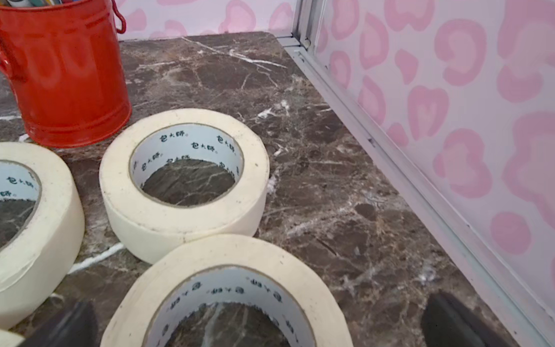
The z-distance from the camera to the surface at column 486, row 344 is 80 mm.
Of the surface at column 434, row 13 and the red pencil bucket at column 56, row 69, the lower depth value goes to the red pencil bucket at column 56, row 69.
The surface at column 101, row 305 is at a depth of 203 mm.
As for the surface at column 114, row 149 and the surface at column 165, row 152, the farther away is the surface at column 165, row 152.
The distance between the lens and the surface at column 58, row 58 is 225 mm.
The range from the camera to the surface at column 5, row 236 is 220 mm.
